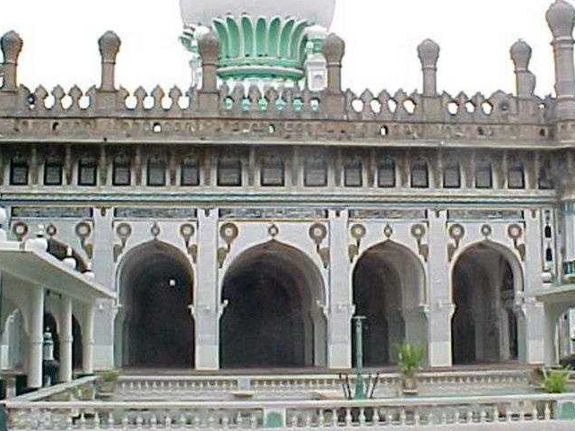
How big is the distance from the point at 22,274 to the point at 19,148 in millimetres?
14161

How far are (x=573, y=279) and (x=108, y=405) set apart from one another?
55.3 feet

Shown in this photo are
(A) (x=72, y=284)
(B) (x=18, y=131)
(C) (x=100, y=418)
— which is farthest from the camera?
(B) (x=18, y=131)

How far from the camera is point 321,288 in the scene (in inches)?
1167

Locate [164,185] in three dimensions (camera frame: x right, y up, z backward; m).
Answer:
(-3.15, 0.76, -29.51)

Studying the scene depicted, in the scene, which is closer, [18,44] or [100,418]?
[100,418]

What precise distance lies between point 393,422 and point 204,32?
20567 mm

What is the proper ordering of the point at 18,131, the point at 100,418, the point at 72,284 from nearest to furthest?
the point at 100,418, the point at 72,284, the point at 18,131

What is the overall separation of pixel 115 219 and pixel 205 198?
237 centimetres

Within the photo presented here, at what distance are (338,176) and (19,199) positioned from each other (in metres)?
8.16

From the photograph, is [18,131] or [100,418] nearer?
[100,418]

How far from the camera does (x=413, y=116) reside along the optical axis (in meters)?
30.0

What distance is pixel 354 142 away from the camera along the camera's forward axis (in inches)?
1153

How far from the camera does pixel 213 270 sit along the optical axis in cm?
2934

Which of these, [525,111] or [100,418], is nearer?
[100,418]

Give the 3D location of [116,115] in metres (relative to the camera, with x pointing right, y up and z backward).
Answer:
(-4.35, 2.55, -29.19)

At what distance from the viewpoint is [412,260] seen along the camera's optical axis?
30.3m

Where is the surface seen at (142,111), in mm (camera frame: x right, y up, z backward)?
(-3708, 2655, -29339)

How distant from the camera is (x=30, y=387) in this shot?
1751cm

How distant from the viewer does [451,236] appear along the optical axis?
98.8 feet

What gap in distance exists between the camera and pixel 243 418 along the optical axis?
46.6 feet

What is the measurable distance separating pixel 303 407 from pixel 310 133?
16013 millimetres

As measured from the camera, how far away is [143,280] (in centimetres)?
3378
